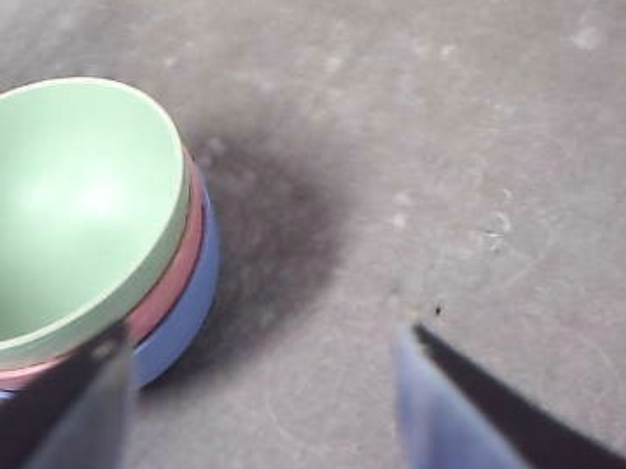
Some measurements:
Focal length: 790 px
**If you cut the photo in half but wanted to keep the green bowl at [32, 219], which half would you keep, left or right?**
left

**Does the right side of the frame lie nearer to the green bowl at [32, 219] than the left side does?**
no

**If this photo were printed mirror-reversed across a two-page spread, which page would the blue bowl at [184, 321] be on, right or left?**
right

